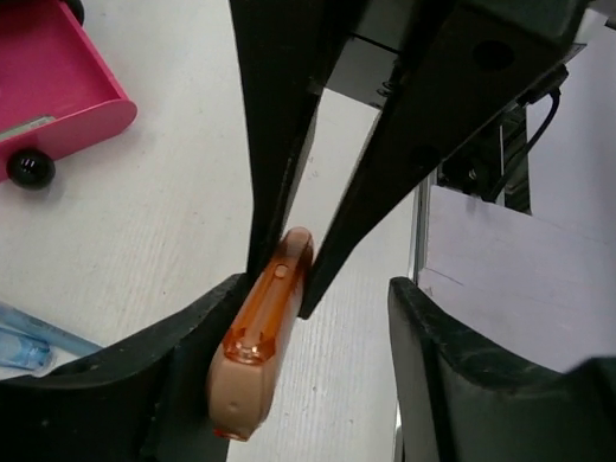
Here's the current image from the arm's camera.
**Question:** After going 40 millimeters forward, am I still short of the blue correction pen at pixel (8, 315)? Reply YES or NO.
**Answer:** YES

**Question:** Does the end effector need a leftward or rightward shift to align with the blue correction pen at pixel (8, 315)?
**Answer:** left

